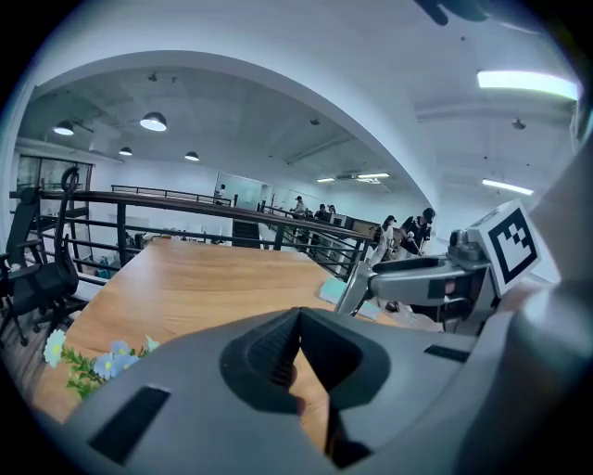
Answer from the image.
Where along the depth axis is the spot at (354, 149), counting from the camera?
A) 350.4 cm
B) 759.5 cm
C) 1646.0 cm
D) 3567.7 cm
A
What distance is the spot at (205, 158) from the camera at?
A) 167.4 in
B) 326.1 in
A
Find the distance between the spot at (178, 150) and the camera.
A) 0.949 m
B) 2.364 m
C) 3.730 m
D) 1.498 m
C
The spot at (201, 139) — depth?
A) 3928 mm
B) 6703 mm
A
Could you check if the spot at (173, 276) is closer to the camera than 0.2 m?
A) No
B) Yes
A
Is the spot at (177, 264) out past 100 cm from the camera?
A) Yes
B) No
B
